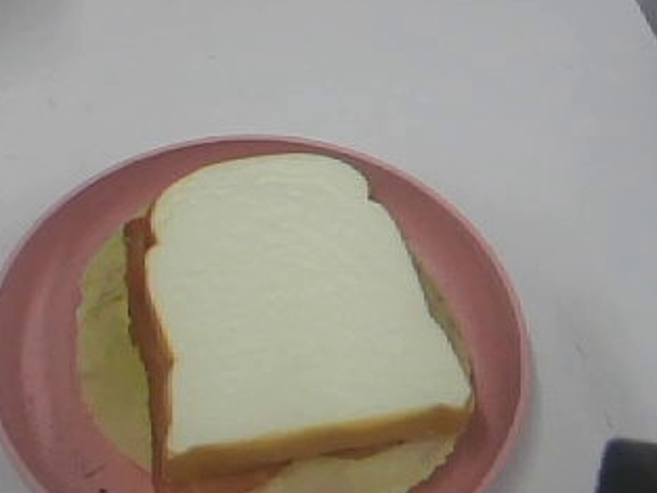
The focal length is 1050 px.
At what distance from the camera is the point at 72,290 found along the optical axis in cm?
42.0

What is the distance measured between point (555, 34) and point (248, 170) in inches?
9.23

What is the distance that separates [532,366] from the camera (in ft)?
1.409

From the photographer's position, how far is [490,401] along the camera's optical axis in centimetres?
39.5

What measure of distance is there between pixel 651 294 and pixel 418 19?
0.207m

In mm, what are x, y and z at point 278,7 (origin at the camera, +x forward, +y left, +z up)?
(579, 28, 132)

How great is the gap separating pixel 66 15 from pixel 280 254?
0.248 meters

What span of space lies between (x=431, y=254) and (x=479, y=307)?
0.033 m

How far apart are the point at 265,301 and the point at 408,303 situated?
52mm

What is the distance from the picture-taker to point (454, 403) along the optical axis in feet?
1.169

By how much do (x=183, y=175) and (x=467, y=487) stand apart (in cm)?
18.2

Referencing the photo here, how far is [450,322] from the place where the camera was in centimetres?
42.1

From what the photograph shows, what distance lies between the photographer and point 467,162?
50.6 cm

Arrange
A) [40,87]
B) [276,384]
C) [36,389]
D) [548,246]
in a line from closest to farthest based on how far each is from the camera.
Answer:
[276,384]
[36,389]
[548,246]
[40,87]

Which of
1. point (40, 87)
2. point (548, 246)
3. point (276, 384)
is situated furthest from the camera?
point (40, 87)

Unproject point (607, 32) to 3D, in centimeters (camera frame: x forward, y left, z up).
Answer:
(58.0, -15.1, 11.6)

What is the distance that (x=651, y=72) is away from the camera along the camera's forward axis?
1.838 feet

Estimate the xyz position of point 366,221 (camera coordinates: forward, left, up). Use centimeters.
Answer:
(40.6, -1.4, 1.0)

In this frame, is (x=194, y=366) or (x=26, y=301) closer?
(x=194, y=366)

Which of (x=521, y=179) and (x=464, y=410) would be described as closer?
(x=464, y=410)

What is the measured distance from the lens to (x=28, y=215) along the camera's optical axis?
467mm

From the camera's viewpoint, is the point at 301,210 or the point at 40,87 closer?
the point at 301,210

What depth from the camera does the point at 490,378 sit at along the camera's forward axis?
403 millimetres
